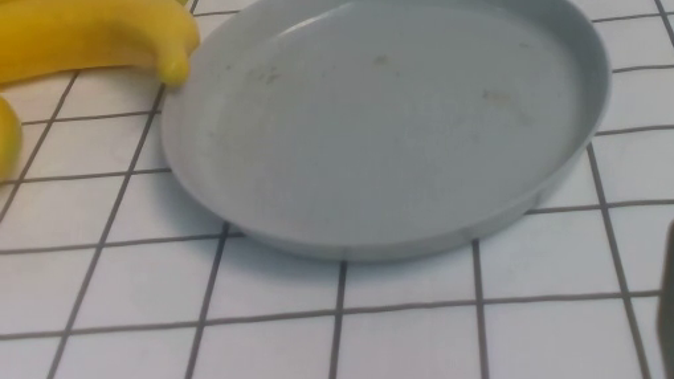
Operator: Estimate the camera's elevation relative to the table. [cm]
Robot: 22.7 centimeters
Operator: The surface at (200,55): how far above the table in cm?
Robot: 2.0 centimeters
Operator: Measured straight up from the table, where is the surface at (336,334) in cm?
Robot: 0.0 centimeters
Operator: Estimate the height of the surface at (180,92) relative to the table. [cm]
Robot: 1.8 centimeters
